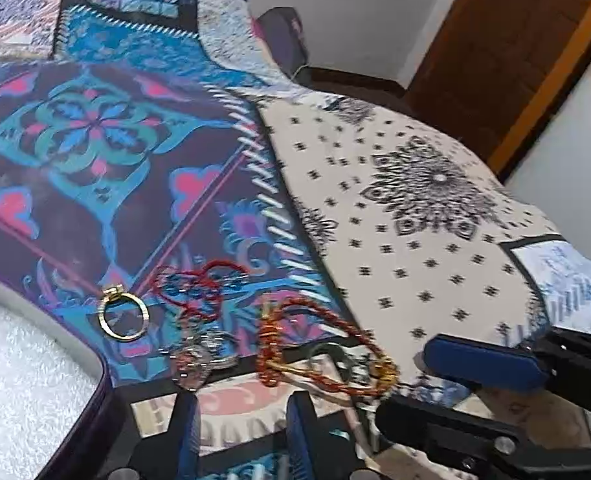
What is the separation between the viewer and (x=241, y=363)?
0.150 m

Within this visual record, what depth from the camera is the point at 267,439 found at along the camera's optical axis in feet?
0.420

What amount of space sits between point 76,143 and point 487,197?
10.69 inches

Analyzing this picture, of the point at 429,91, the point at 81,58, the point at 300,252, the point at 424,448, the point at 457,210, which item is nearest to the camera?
the point at 424,448

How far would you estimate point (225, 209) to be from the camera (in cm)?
20.0

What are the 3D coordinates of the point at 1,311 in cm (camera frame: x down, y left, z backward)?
(1.8, 8.6, -9.3)

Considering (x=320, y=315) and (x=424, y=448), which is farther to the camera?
(x=320, y=315)

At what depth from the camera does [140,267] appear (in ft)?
0.530

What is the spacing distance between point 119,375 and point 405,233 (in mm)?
177

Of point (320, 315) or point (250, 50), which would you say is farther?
point (250, 50)

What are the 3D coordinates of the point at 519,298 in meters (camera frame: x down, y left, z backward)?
(0.026, -0.121, -0.187)

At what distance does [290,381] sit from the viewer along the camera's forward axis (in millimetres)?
152

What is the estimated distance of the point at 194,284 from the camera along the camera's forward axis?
0.169 metres

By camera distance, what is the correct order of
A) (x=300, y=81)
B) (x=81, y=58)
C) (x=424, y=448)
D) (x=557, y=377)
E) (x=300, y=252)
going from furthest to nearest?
(x=300, y=81)
(x=81, y=58)
(x=300, y=252)
(x=557, y=377)
(x=424, y=448)

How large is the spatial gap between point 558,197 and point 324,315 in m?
1.096

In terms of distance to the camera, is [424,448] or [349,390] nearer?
[424,448]

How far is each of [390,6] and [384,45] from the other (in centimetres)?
24.3

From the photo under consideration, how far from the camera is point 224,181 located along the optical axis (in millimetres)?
208

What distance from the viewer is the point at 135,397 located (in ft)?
0.404

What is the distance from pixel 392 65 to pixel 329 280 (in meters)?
2.174

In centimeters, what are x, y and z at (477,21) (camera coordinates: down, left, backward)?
(-111.8, -93.1, -163.2)

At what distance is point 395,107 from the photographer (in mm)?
2024

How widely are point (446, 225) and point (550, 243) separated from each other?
8.8cm
